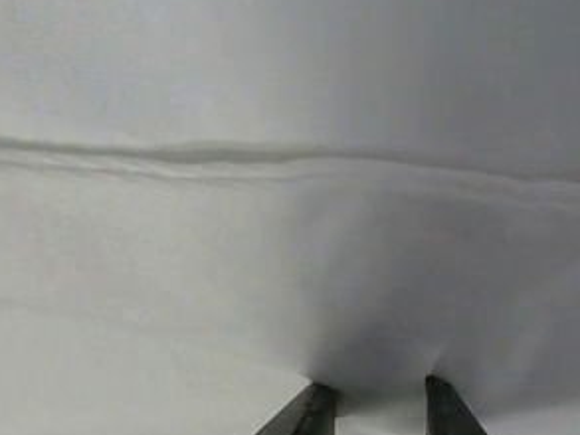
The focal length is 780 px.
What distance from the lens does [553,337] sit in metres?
0.126

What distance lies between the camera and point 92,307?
139 mm

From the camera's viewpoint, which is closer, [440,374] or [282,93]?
[282,93]

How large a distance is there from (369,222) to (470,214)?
1.5 centimetres

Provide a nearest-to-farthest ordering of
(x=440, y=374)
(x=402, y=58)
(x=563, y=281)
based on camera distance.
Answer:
(x=402, y=58) < (x=563, y=281) < (x=440, y=374)

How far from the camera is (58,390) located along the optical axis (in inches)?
6.32

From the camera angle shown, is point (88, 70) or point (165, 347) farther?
point (165, 347)

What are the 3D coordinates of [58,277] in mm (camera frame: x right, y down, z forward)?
(-38, 10, 136)

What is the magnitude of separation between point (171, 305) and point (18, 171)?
0.033m

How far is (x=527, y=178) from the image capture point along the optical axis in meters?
0.105

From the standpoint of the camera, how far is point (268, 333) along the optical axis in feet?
0.449

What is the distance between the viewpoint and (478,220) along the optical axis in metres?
0.111

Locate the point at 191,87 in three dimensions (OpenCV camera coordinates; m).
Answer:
(-0.012, -0.016, 0.105)

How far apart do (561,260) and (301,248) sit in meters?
0.040

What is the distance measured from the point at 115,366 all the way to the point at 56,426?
1.20 inches

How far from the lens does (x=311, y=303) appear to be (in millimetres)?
130

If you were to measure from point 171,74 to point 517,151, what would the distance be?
0.046m

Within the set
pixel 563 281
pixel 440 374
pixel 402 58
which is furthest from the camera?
pixel 440 374

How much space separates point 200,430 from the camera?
0.538 ft

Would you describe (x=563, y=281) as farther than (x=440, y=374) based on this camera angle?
No

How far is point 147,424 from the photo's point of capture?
0.542 ft

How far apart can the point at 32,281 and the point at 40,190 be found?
0.022 metres

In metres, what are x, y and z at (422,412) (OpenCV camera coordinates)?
(0.026, 0.038, 0.147)
